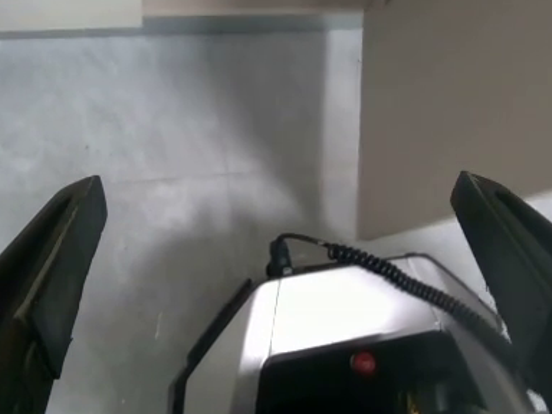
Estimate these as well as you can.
Input: Judging from the image, how far is point (x=237, y=39) from point (x=184, y=109) (cm)? Reply in plain English.
Output: Going straight from point (x=237, y=39) to point (x=184, y=109) covers 17.1 cm.
Input: Check: point (x=177, y=292) nearer than 100 cm to camera? Yes or no?
Output: Yes.
Input: From the camera, how far is point (x=237, y=39) (cm)? Reply in plain English.
Output: From where the picture was taken, point (x=237, y=39) is about 86.8 cm away.
Input: Which one is deeper in the image, point (x=319, y=329) or point (x=249, y=229)? Reply in plain English.
Output: Comparing point (x=249, y=229) with point (x=319, y=329), the object at greater depth is point (x=249, y=229).
Input: Measure point (x=177, y=292) to point (x=319, y=329), straight line. Give it in cm. Reply in plain English.
Output: Going straight from point (x=177, y=292) to point (x=319, y=329) covers 30.2 cm.
Input: Can you tell me which is farther away, point (x=337, y=250) or point (x=184, y=109)? Reply in plain English.
Output: Ranking point (x=337, y=250) and point (x=184, y=109) by depth, the farther comes out as point (x=184, y=109).
